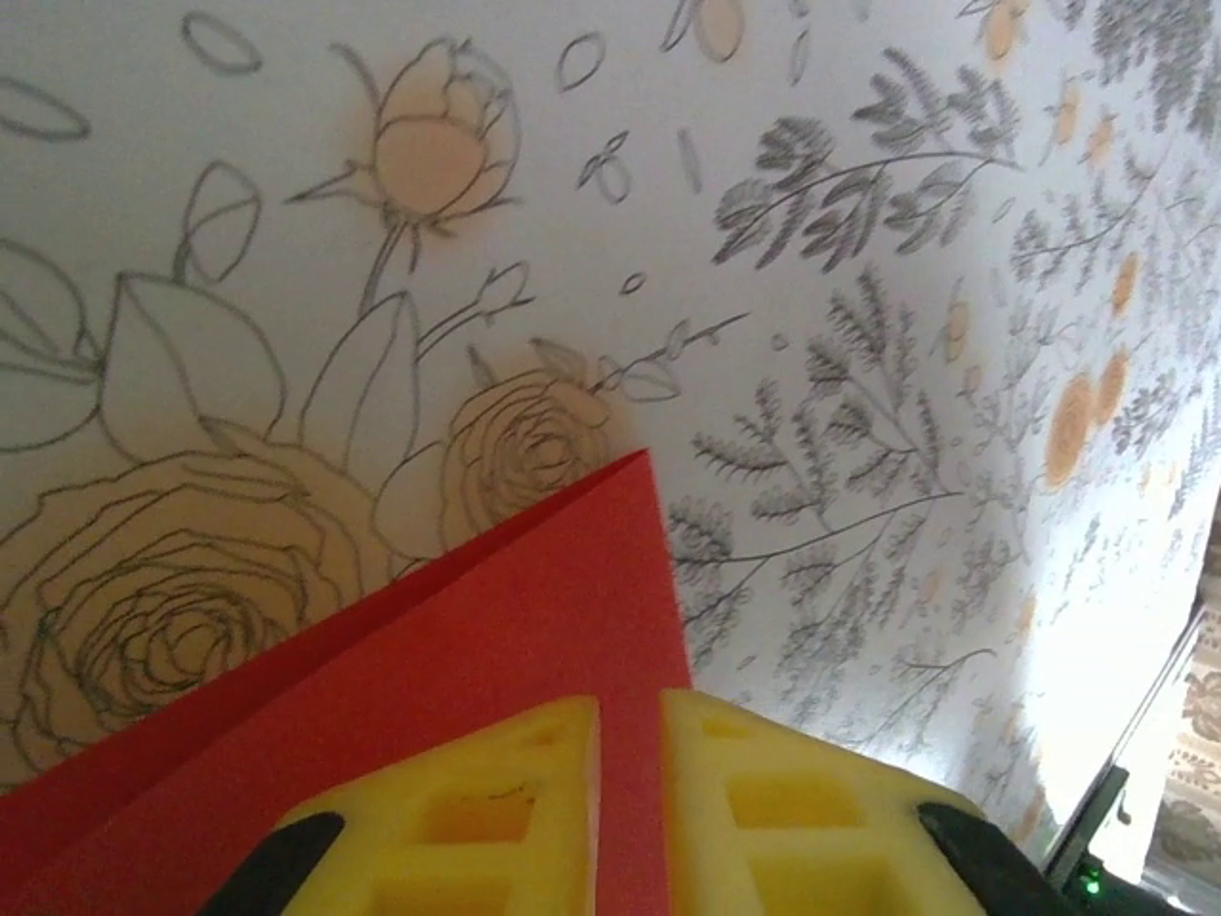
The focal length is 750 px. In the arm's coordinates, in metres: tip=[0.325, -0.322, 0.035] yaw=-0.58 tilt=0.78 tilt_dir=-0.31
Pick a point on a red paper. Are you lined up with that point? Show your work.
Red paper: at (565, 611)
Spot straight below the gripper: (559, 686)
Gap right in the picture ≈ 0.002 m
Gap up in the picture ≈ 0.011 m
Picture right, in the arm's axes = (cos(yaw), sin(yaw)) = (cos(-0.58), sin(-0.58)) = (0.836, -0.548)
Picture up, in the arm's axes = (-sin(yaw), cos(yaw)) = (0.548, 0.836)
Move = gap right × picture right + gap up × picture up = 0.002 × (0.836, -0.548) + 0.011 × (0.548, 0.836) = (0.008, 0.008) m
Goal = tip + move = (0.325, -0.322) + (0.008, 0.008) = (0.333, -0.314) m
Length of the move = √(0.008² + 0.008²) = 0.011 m
Lined up (within 0.02 m)? 0.011 < 0.02, so yes
